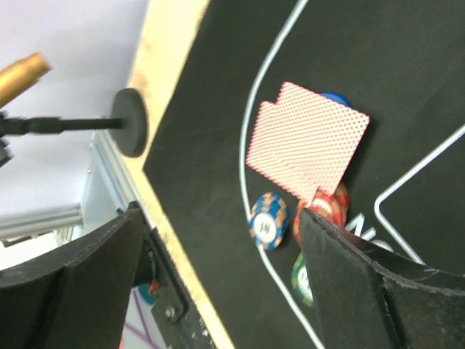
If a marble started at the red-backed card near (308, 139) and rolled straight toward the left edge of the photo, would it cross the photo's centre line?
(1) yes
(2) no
(1) yes
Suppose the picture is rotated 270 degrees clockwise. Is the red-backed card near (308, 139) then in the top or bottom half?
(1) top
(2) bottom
(1) top
